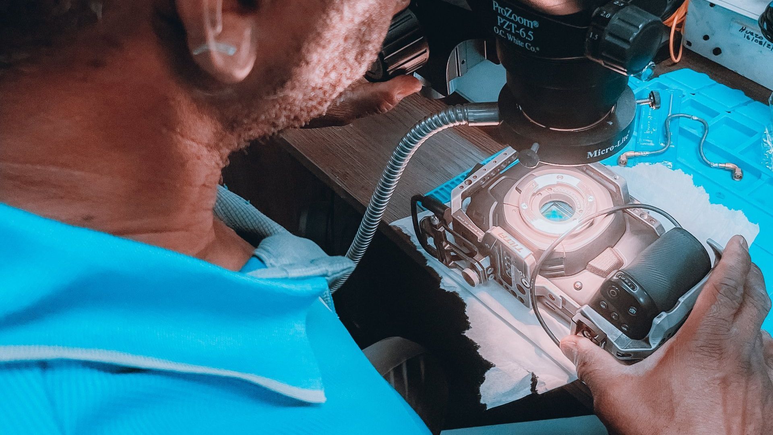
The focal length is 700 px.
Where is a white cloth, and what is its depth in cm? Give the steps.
Location: (519, 322)
Opposite edges: (482, 353), (707, 195)
Apparent size = √((707 − 482)² + (353 − 195)²) = 275 px
Actual size ≈ 17.3 cm
Depth = focal length × actual size ÷ apparent size = 700 × 17.3 ÷ 275 = 44.0 cm
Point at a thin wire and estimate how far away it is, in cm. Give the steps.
Location: (563, 237)
Opposite edges: (530, 301), (645, 204)
Apparent size = √((645 − 530)² + (301 − 204)²) = 150 px
Actual size ≈ 8.0 cm
Depth = focal length × actual size ÷ apparent size = 700 × 8.0 ÷ 150 = 37.3 cm
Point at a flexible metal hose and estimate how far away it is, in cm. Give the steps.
Location: (401, 162)
Opposite edges: (330, 288), (480, 103)
Apparent size = √((480 − 330)² + (288 − 103)²) = 238 px
Actual size ≈ 13.1 cm
Depth = focal length × actual size ÷ apparent size = 700 × 13.1 ÷ 238 = 38.5 cm
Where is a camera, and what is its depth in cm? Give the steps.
Location: (570, 249)
Opposite edges: (416, 196), (695, 298)
Apparent size = √((695 − 416)² + (298 − 196)²) = 297 px
Actual size ≈ 16.5 cm
Depth = focal length × actual size ÷ apparent size = 700 × 16.5 ÷ 297 = 38.9 cm
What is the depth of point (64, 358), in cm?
23.5
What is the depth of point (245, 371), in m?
0.270
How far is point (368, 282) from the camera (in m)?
0.568
